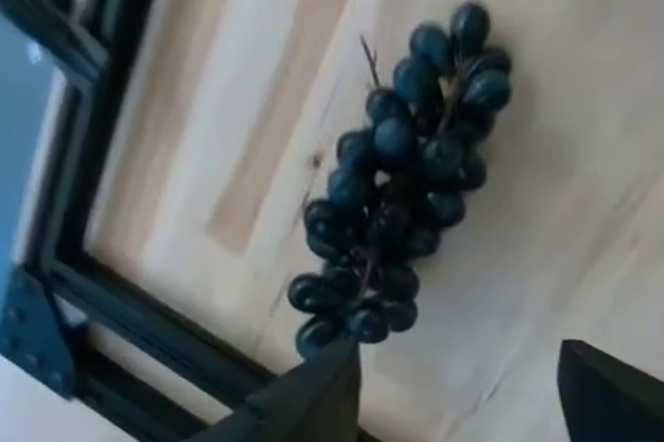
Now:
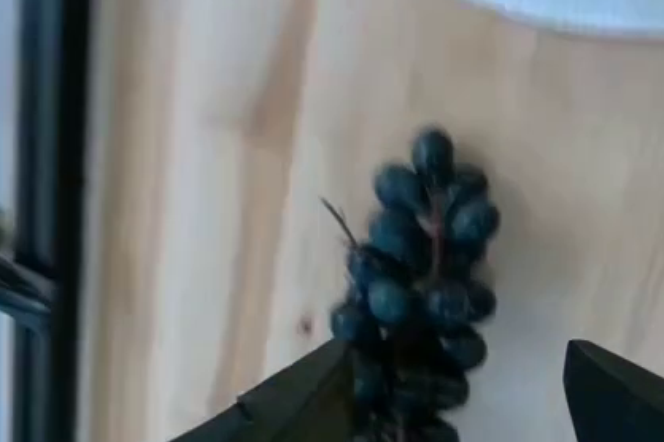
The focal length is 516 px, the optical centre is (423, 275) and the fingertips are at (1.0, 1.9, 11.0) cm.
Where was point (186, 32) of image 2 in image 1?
out of view
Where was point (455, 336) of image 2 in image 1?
[441, 191]
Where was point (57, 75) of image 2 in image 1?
out of view
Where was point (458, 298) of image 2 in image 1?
[453, 152]
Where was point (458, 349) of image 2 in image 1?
[440, 204]
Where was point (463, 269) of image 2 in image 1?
[465, 136]
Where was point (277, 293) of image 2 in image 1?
[299, 124]
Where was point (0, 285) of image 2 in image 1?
[63, 41]
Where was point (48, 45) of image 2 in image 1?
out of view
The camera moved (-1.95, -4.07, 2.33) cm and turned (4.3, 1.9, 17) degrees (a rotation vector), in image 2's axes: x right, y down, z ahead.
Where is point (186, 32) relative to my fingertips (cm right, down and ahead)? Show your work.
In image 1: out of view, so can't triangulate
Depth ≈ 21.1 cm
Right of the camera = (x − centre x) × depth ÷ focal length = (186 − 423) × 21.1 ÷ 516 = -9.7 cm
Down from the camera = (y − centre y) × depth ÷ focal length = (32 − 275) × 21.1 ÷ 516 = -9.9 cm
From the fingertips = (right, down, depth) − fingertips = (-9.7, -9.9, 21.1) − (1.0, 1.9, 11.0) = (-10.7, -11.8, 10.1) cm
Between the fingers? no
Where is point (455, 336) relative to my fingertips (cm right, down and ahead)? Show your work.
In image 1: (441, 191)
Lens distortion: small
With the camera's turn undone = (441, 191) rotated by (-4.3, -1.9, -17) degrees = (405, 231)
Parallax in y = 231 − 336 = -105 px
Pixels from centre = 231 − 275 = -44 px
Depth = (focal length × move down − pixels from centre × move ahead) ÷ parallax = (516 × (-4.07) − (-44) × 2.33) ÷ (-105) = (-2100.12 − (-102.52)) ÷ (-105) = -1997.6 ÷ (-105) = 19.0 cm
Right of the camera = (x − centre x) × depth ÷ focal length = (455 − 423) × 19.0 ÷ 516 = 1.2 cm
Down from the camera = (y − centre y) × depth ÷ focal length = (336 − 275) × 19.0 ÷ 516 = 2.2 cm
From the fingertips = (right, down, depth) − fingertips = (1.2, 2.2, 19.0) − (1.0, 1.9, 11.0) = (0.2, 0.3, 8.0) cm
Between the fingers? no
